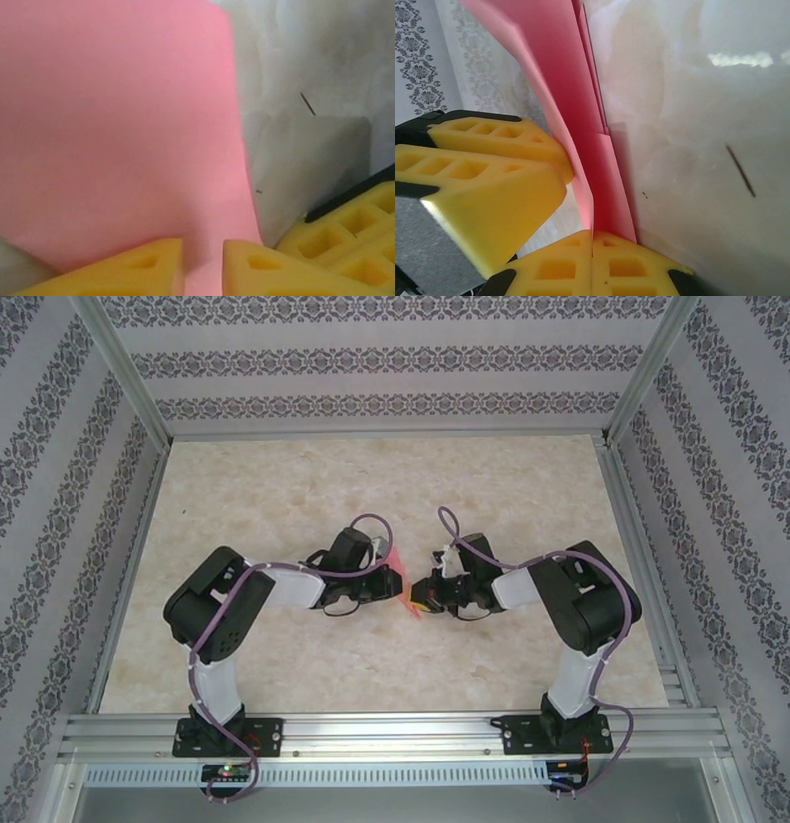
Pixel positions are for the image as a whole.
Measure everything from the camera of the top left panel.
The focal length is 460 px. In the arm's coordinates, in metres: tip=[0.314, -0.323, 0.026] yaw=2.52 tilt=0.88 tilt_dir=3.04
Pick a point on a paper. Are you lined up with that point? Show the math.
Paper: at (10, 41)
Going straight down, the gripper lands at: (180, 251)
Gap right in the image ~ -0.035 m
Gap up in the image ~ 0.044 m
Image right, in the arm's axes = (cos(yaw), sin(yaw)) = (cos(2.52), sin(2.52)) = (-0.813, 0.582)
Image up, in the arm's axes = (-sin(yaw), cos(yaw)) = (-0.582, -0.813)
Move = gap right * image right + gap up * image up = -0.035 * (-0.813, 0.582) + 0.044 * (-0.582, -0.813) = (0.003, -0.056) m
New position = tip + move = (0.314, -0.323) + (0.003, -0.056) = (0.317, -0.379) m
Length of the move = sqrt(0.003**2 + (-0.056)**2) = 0.056 m
Lined up (within 0.02 m)? 0.056 >= 0.02, so no
